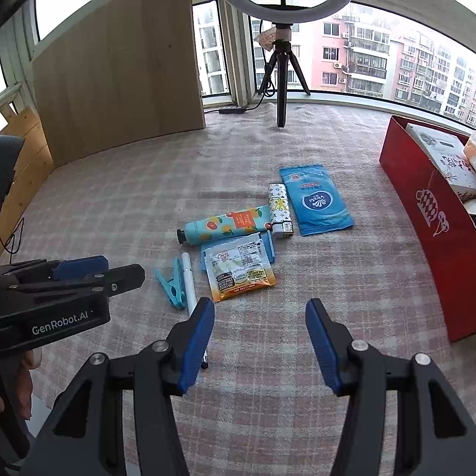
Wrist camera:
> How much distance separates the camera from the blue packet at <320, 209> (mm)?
267 mm.
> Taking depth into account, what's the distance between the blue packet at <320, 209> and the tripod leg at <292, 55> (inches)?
14.1 in.
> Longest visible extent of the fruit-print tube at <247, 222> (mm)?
110 mm.
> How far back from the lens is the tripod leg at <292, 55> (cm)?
34.5 cm.
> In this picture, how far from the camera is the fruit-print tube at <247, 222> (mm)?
257 mm.
